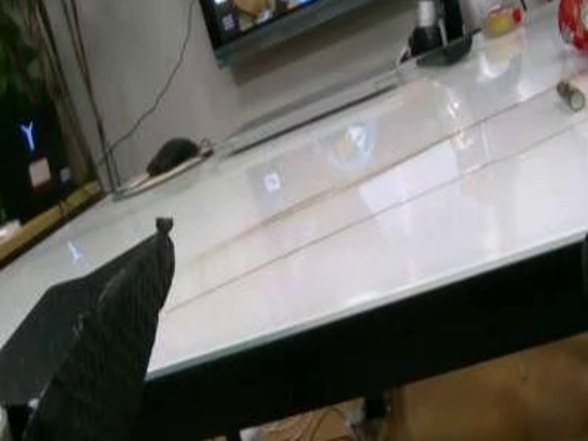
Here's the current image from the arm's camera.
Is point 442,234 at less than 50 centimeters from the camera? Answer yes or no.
Yes
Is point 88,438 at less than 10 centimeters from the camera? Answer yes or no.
Yes
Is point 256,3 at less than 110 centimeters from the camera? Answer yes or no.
No
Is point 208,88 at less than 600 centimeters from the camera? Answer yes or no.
Yes
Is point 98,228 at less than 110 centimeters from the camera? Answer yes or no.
Yes
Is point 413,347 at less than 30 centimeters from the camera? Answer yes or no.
Yes
